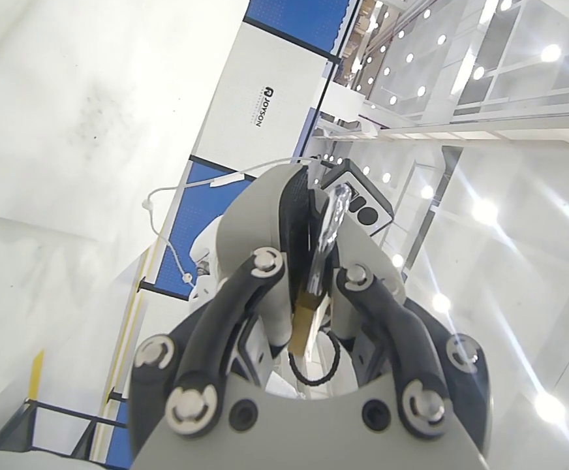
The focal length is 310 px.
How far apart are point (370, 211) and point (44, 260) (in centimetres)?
30.6

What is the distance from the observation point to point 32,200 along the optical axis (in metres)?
0.249

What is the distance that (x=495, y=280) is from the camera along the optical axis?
17.103 feet

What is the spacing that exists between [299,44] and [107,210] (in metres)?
3.040

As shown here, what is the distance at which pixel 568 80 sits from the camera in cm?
405.6

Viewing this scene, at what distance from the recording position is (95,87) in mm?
258

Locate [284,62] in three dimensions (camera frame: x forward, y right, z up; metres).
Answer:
(2.868, -0.007, 1.669)

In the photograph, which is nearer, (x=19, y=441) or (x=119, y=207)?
(x=119, y=207)

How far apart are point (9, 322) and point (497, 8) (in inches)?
282.43

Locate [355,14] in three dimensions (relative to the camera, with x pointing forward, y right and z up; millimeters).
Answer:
(2762, 687, 2155)

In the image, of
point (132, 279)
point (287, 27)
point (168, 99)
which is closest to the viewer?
point (168, 99)

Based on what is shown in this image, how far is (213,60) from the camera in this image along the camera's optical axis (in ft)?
1.835

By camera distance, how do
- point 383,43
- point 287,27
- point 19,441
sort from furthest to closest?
point 383,43 → point 287,27 → point 19,441

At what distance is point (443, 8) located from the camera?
5.471 meters

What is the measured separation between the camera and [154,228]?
0.698 meters

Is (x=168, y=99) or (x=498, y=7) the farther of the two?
(x=498, y=7)

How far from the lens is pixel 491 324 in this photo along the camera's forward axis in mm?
5238

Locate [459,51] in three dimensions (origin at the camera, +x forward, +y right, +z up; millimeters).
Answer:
(5163, 3282, 3424)

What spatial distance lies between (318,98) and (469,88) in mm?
4218

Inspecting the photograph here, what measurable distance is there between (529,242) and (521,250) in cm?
18.1

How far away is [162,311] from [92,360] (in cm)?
93.9

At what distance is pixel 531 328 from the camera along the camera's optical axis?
4.714 metres

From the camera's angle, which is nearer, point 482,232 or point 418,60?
point 482,232
